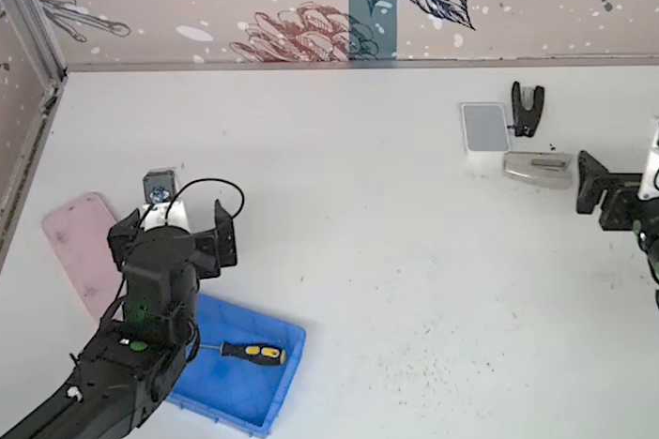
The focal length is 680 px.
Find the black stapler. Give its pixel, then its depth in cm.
(525, 118), 113.1 cm
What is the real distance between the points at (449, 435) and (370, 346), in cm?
14.5
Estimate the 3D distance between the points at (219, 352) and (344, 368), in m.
0.162
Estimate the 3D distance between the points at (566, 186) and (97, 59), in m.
0.855
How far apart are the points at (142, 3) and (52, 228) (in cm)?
40.8
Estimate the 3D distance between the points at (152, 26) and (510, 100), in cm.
64.3
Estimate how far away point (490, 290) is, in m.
0.955
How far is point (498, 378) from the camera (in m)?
0.881
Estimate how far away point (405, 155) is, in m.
1.098
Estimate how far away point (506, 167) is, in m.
1.081
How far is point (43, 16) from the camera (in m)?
1.190
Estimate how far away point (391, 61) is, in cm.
127.2
